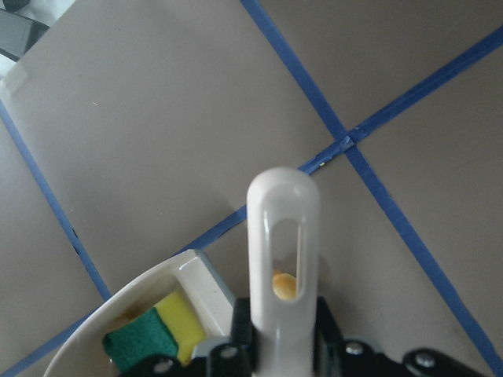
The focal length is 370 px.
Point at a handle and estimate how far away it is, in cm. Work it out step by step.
Position in the image: (281, 194)
Edge pixels: (250, 272), (317, 272)
Span in pixels = 317 − 250 = 67 px
Real span ≈ 2.5 cm
Distance from the camera = focal length × real span / span in pixels = 370 × 2.5 / 67 = 13.8 cm
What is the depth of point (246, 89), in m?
0.278
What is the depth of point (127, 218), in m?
0.317
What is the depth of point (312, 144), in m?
0.265
